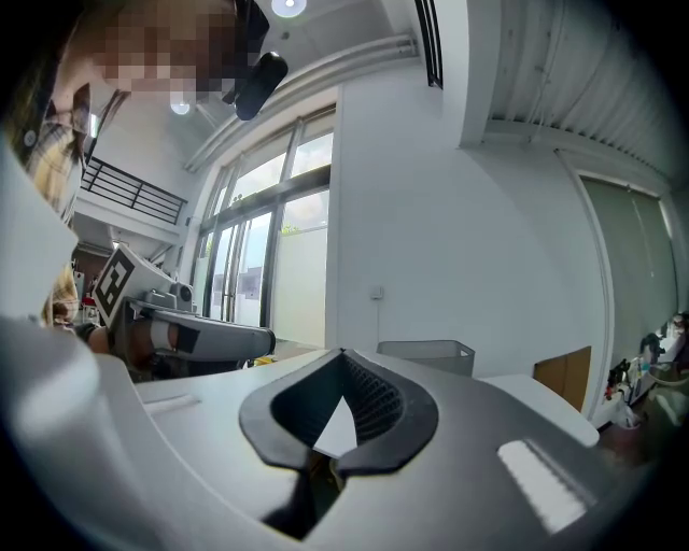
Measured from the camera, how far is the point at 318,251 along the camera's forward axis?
66.70 inches

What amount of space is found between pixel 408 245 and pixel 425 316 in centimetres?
46.9

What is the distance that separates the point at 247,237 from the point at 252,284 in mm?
797

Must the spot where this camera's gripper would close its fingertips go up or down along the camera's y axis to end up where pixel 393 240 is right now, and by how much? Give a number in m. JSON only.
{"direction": "up", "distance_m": 0.253}

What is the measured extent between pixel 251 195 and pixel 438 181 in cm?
259.2

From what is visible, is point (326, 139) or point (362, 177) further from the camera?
point (326, 139)

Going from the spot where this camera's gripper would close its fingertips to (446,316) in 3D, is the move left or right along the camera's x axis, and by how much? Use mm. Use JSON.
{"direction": "right", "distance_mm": 610}

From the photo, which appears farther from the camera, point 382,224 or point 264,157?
point 264,157

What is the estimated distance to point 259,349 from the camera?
0.113 m

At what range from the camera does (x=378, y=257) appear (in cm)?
109.7

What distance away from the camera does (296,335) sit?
1602mm

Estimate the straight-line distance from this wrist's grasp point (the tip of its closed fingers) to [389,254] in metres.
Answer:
1.026

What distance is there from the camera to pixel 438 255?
37.40 inches

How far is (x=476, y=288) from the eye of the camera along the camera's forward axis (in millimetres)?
824

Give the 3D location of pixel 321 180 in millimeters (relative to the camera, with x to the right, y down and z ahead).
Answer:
(-286, -1056, 1769)

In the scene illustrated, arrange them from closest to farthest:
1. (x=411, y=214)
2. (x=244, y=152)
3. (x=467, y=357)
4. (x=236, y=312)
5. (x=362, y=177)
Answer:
(x=467, y=357) < (x=411, y=214) < (x=362, y=177) < (x=236, y=312) < (x=244, y=152)

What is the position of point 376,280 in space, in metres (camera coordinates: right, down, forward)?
(0.206, 0.071, 1.075)

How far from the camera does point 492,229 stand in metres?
0.834

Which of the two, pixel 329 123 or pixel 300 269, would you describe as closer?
pixel 300 269

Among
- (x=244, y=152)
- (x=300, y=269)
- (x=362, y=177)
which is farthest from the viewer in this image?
(x=244, y=152)

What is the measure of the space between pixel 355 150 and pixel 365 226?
86.6 centimetres

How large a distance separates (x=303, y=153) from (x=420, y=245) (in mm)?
2417

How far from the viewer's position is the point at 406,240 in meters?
1.049

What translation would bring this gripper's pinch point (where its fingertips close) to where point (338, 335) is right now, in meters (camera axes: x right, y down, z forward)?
(-0.042, 0.408, 0.988)

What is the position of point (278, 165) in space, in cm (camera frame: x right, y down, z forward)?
(-116.6, -181.3, 242.1)

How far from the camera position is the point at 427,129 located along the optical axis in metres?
1.129

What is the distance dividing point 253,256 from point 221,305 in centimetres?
94.9
